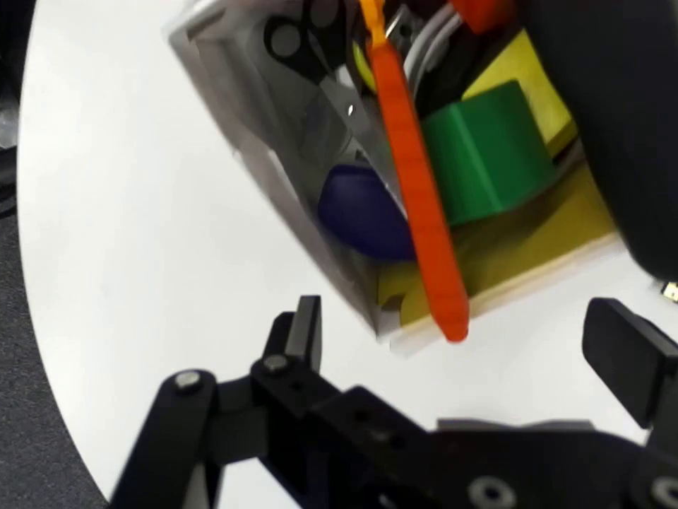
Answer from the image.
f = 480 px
The distance from the camera to point column 109, row 148 is 13 inches.
The range from the camera to point column 434, row 401 is 15 inches.
In camera coordinates, point column 622, row 132 has a depth of 7 inches.
Point column 97, row 198 appears at a camera distance of 13 inches.
Seen from the camera, point column 58, row 437 lies at a depth of 60 inches.
Relative to point column 221, row 37, point column 57, row 283 is further back by 5 inches.
From point column 97, row 198 to point column 221, row 37 it is 6 inches.
